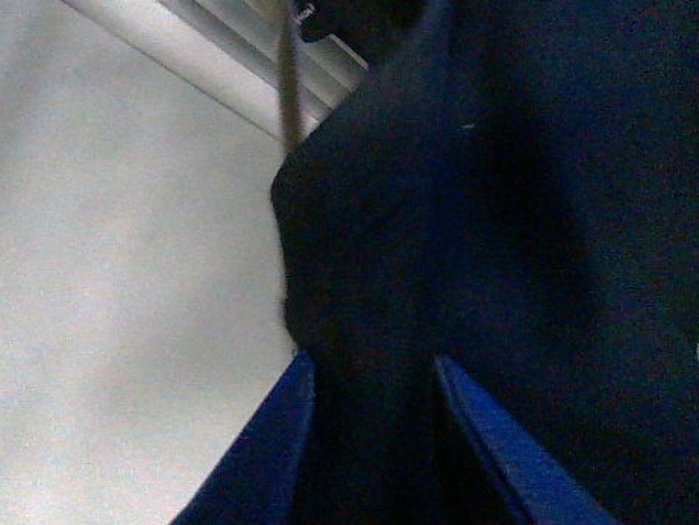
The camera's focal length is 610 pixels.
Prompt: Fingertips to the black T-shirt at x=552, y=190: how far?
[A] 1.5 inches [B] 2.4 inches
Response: [B] 2.4 inches

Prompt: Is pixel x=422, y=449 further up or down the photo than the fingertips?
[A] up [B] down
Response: [B] down

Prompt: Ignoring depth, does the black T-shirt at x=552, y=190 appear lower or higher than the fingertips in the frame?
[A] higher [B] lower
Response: [A] higher

